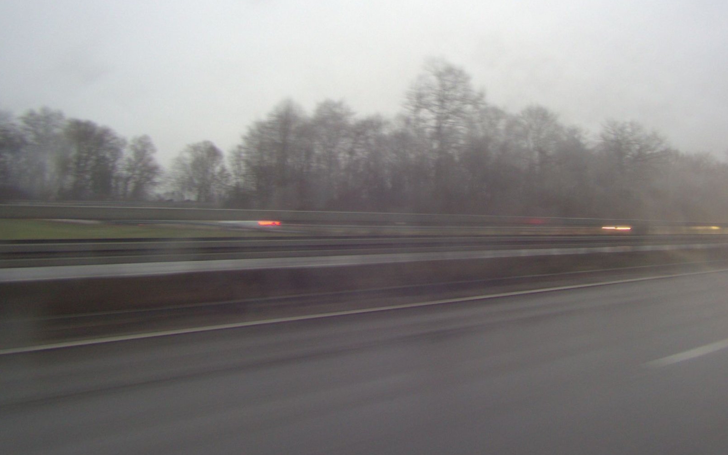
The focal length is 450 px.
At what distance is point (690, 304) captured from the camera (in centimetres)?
739

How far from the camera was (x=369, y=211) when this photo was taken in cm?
929

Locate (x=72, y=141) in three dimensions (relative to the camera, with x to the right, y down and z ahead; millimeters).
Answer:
(-4233, -1203, 6718)

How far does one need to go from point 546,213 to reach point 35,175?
11.3 meters

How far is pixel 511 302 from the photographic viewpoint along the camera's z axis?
24.3ft

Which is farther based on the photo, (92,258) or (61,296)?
(92,258)

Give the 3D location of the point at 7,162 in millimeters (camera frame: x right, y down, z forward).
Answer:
(-4944, -871, 6476)

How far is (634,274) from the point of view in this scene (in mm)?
11090

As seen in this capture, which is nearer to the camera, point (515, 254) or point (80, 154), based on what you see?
point (80, 154)

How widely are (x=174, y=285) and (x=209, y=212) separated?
1.28 meters

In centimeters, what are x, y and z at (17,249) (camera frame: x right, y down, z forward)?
(-470, 29, 634)

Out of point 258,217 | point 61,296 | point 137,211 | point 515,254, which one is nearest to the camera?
point 61,296

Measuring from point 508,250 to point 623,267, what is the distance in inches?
141

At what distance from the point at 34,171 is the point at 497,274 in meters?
8.40

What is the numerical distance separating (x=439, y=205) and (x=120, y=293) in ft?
21.0

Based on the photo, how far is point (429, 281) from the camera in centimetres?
884

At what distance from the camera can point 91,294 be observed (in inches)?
256

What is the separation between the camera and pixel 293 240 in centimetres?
836

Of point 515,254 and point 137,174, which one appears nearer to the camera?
point 137,174

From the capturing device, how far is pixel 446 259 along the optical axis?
11.0 meters

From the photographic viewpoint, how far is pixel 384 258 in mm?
9777

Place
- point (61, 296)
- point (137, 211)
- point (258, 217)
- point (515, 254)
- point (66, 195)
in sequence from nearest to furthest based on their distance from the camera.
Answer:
1. point (61, 296)
2. point (66, 195)
3. point (137, 211)
4. point (258, 217)
5. point (515, 254)

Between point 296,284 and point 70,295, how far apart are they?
315 centimetres
